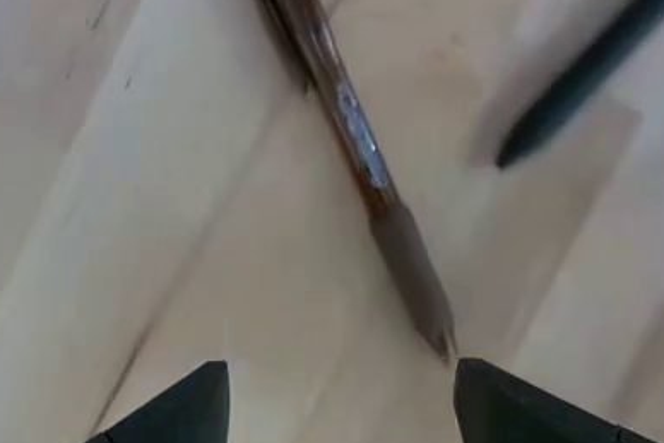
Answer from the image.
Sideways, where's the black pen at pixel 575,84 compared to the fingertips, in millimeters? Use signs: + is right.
60
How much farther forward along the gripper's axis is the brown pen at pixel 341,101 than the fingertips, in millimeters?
56
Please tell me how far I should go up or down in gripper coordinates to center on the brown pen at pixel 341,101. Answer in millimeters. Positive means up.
53
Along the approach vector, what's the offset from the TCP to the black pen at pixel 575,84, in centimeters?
5.8
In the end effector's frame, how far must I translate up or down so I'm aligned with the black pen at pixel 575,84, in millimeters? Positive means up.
57
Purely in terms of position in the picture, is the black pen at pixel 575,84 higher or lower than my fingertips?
higher
